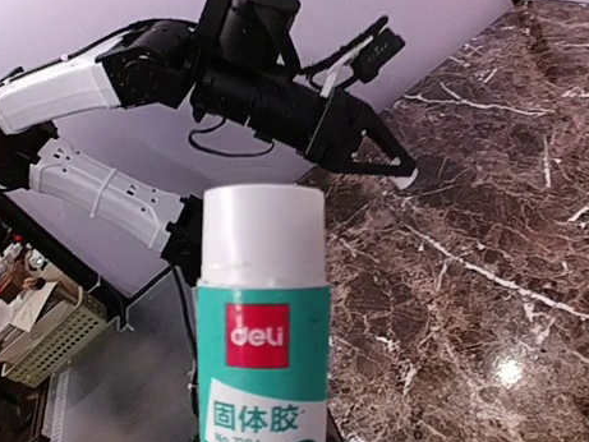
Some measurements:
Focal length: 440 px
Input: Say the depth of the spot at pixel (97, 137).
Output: 25.2 in
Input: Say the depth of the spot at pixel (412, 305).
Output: 16.8 in
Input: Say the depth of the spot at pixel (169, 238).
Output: 19.6 in
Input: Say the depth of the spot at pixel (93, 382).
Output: 26.3 in
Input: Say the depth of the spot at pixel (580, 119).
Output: 17.4 in
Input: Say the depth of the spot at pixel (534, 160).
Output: 17.7 in
